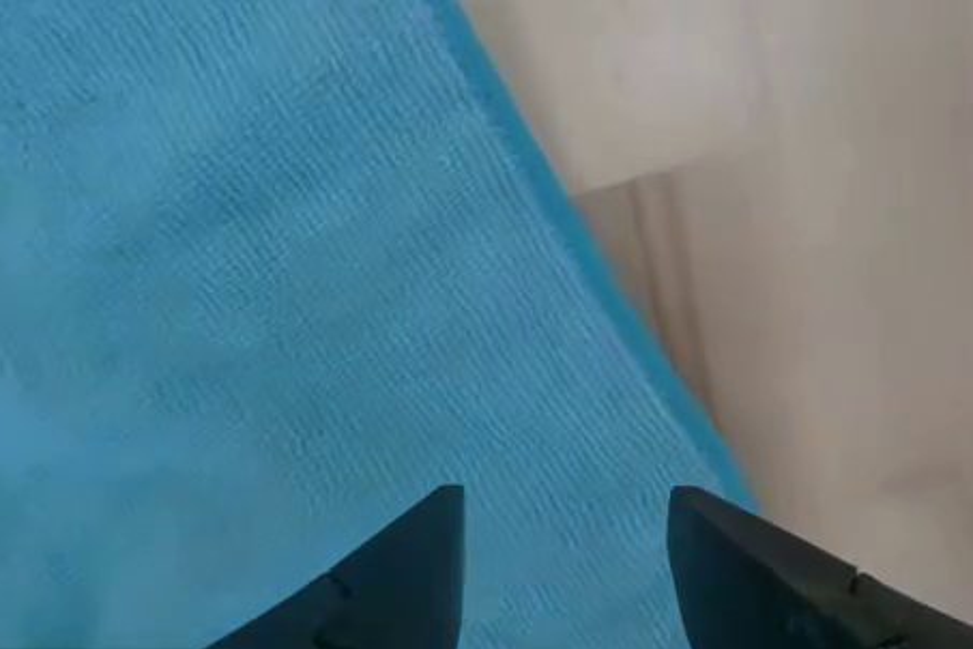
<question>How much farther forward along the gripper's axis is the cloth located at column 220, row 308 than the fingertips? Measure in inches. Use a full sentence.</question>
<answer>Counting only the direction the gripper points, the cloth located at column 220, row 308 is ahead of the jaw tips by 1.5 in.</answer>
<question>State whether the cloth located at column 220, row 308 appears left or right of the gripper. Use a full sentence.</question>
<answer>In the photo, the cloth located at column 220, row 308 is found to the left of the gripper.</answer>
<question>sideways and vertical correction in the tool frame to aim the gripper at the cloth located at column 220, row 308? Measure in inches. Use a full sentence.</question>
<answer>The sideways and vertical offset from the gripper's axis to the cloth located at column 220, row 308 is 2.6 in to the left and 0.9 in up.</answer>
